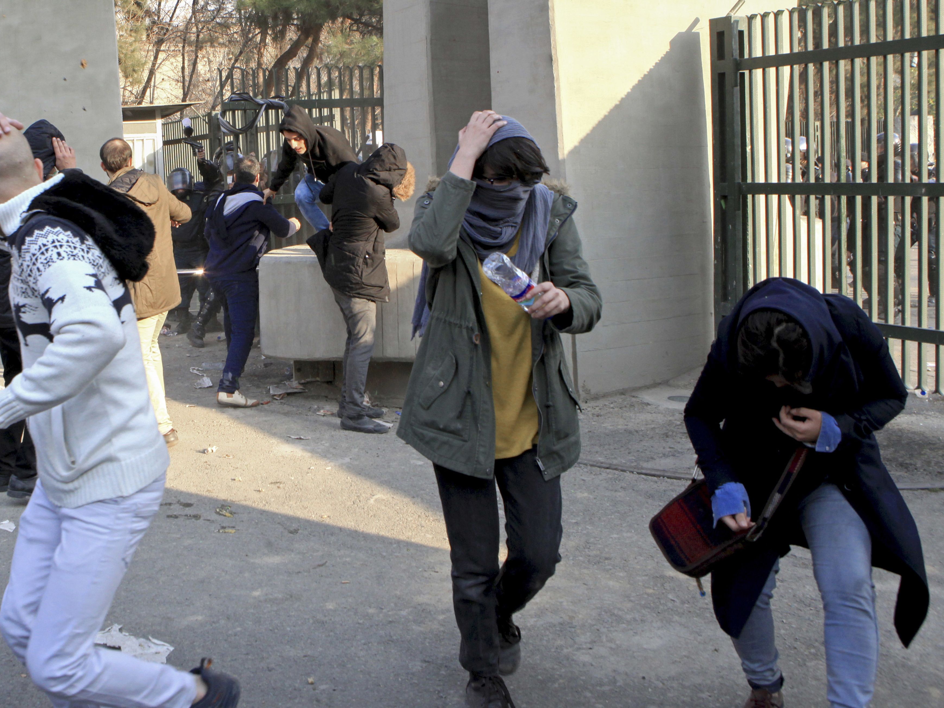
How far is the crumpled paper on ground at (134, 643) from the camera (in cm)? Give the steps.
Opposite edges: (99, 631), (168, 655)
Actual size ≈ 25.9 cm
Size in the image = sqrt((168 - 99)^2 + (655 - 631)^2) = 73 px
Focal length ≈ 980 px
Distance = focal length * actual size / size in the image = 980 * 25.9 / 73 = 347.7 cm
